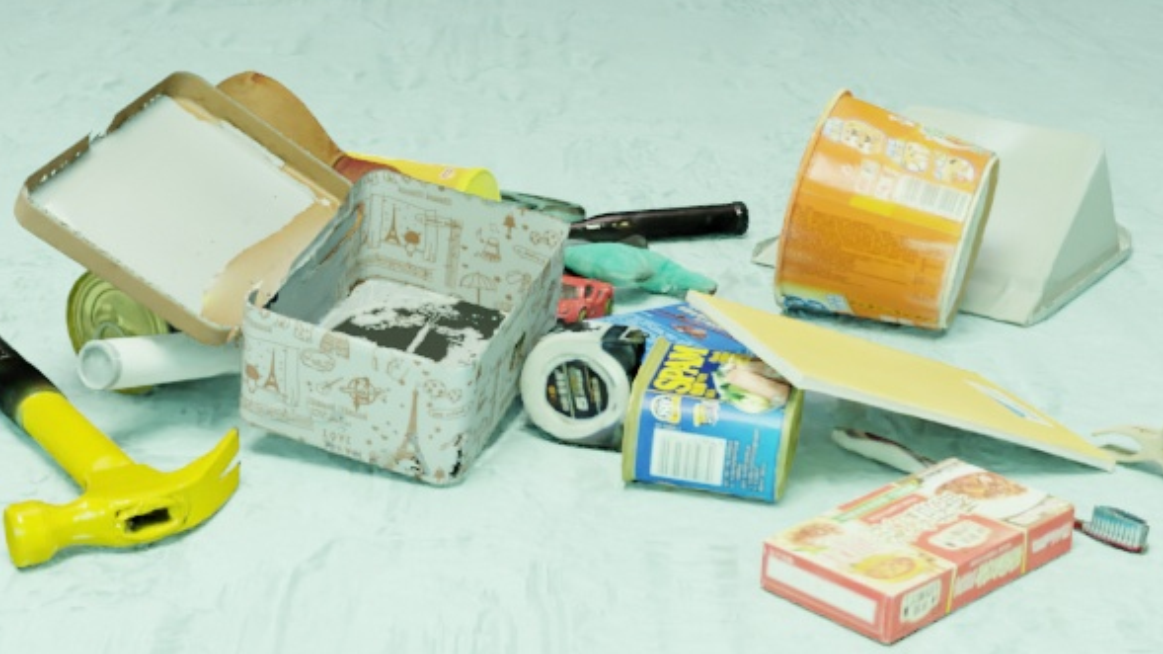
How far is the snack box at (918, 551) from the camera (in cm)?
85.5
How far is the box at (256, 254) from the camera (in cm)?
98.5
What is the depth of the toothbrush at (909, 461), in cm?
93.9
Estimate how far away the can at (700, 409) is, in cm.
95.4
